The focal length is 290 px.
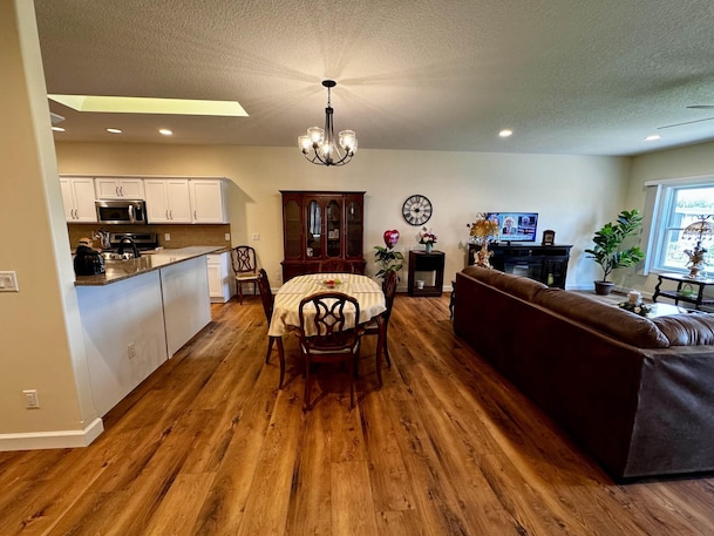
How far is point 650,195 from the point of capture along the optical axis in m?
5.27

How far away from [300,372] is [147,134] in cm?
415

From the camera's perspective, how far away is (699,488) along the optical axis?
1.56 meters

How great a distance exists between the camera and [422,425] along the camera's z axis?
204 cm

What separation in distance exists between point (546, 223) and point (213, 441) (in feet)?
20.8

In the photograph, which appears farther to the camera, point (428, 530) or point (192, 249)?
point (192, 249)

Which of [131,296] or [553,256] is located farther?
[553,256]

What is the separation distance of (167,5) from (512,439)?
11.1ft

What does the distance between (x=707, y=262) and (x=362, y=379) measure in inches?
229

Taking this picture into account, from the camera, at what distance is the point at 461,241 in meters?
5.63

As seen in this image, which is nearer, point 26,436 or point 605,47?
point 26,436

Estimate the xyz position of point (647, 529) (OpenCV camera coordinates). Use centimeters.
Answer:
(133, 120, 135)

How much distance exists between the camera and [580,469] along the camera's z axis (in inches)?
66.2

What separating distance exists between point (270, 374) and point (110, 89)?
3.10m

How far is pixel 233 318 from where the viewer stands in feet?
13.6

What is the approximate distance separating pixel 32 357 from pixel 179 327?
4.65 feet

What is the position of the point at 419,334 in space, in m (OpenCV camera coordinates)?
(0.76, 0.82, 3.59)

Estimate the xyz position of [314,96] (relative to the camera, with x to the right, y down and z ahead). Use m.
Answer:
(-0.43, -1.73, 2.94)

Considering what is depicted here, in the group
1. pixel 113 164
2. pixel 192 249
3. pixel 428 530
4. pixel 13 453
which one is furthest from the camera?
pixel 113 164

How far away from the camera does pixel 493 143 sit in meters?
4.76

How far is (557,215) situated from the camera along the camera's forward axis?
5.73 metres

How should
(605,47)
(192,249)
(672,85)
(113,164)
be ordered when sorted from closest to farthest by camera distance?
(605,47) < (672,85) < (192,249) < (113,164)

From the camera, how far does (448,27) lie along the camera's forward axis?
185 centimetres
